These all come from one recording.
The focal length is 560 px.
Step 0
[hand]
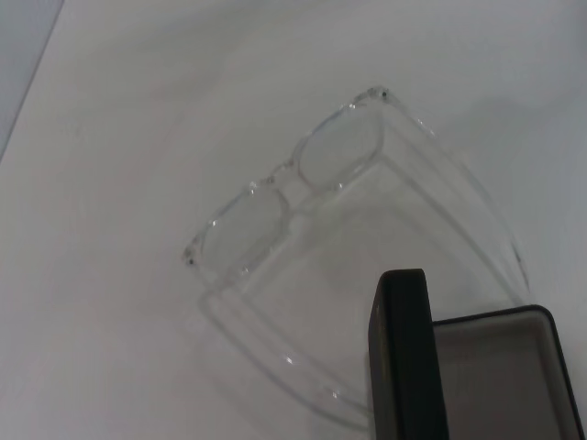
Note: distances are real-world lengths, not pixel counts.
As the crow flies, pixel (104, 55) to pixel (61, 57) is 0.05 m.
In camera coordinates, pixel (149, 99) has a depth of 0.48 m.
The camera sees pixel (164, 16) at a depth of 0.53 m.
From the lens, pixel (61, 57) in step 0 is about 0.55 m away.
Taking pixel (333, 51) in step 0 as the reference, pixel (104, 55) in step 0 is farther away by 0.10 m.
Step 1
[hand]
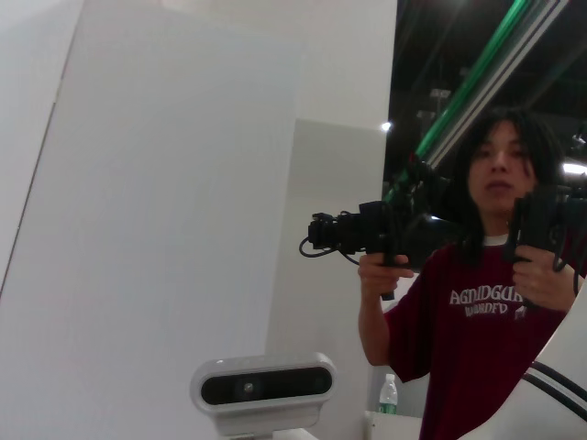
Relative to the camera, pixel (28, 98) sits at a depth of 0.81 m.
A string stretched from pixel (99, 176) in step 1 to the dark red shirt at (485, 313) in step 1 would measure 0.69 m.
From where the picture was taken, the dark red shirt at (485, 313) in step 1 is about 0.99 m away.
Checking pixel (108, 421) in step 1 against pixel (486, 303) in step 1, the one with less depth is pixel (108, 421) in step 1.
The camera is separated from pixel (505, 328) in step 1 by 0.95 m.
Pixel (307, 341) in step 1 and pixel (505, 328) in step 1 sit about 0.99 m from each other.
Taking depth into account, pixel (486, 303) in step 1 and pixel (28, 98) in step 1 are 0.81 m apart.
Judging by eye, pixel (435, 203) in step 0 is 0.35 m from the camera.
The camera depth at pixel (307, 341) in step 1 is 1.88 m.
